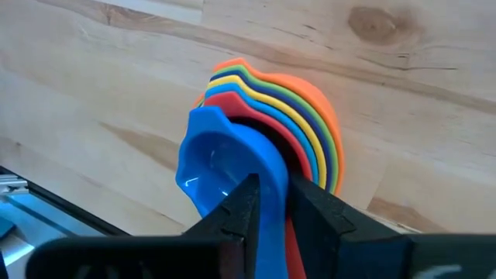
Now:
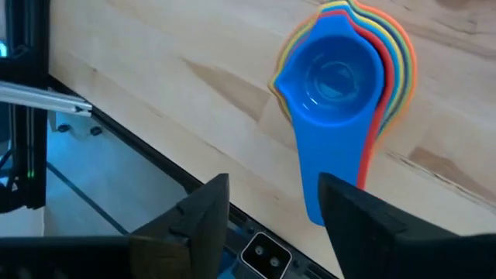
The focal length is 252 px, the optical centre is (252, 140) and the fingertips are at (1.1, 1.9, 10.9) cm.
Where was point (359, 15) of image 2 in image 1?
[254, 90]
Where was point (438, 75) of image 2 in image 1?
[379, 119]
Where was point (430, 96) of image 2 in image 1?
[378, 143]
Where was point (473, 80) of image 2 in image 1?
[418, 121]
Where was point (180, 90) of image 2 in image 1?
[110, 157]
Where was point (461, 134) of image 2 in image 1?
[418, 180]
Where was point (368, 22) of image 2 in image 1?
[263, 100]
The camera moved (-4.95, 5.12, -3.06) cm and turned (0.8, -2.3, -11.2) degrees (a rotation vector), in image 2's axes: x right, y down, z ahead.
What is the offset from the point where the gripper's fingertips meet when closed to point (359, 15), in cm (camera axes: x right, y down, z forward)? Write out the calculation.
Same point in image 1: (254, 90)
Lens distortion: small
With the camera's turn undone = (254, 90) rotated by (-0.8, 2.3, 11.2) degrees = (273, 96)
Shift in x = 273 - 359 = -86 px
Pixels from centre = 273 - 252 = 21 px
Depth = (focal length * move right - pixels from centre * move ahead) / shift = (252 * (-4.95) - 21 * (-3.06)) / (-86) = (-1247.4 - (-64.26)) / (-86) = -1183.14 / (-86) = 13.8 cm
Right of the camera = (x - centre x) * depth / focal length = (359 - 252) * 13.8 / 252 = 5.9 cm
Down from the camera = (y - centre y) * depth / focal length = (15 - 140) * 13.8 / 252 = -6.8 cm
Offset = (right, down, depth) - fingertips = (5.9, -6.8, 13.8) - (1.1, 1.9, 10.9) = (4.8, -8.7, 2.9) cm
If I closed now, would that point be between the fingertips? no
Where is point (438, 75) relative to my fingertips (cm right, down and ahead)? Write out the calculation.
Same point in image 1: (379, 119)
Lens distortion: small
With the camera's turn undone = (379, 119) rotated by (-0.8, 2.3, 11.2) degrees = (393, 149)
Shift in y = 149 - 75 = 74 px
Pixels from centre = 149 - 140 = 9 px
Depth = (focal length * move down - pixels from centre * move ahead) / shift = (252 * 5.12 - 9 * (-3.06)) / 74 = (1290.24 - (-27.54)) / 74 = 1317.78 / 74 = 17.8 cm
Right of the camera ≈ 13.3 cm
Down from the camera ≈ -4.6 cm
Offset = (right, down, depth) - fingertips = (13.3, -4.6, 17.8) - (1.1, 1.9, 10.9) = (12.2, -6.5, 6.9) cm
If I closed now, would that point be between the fingertips? no
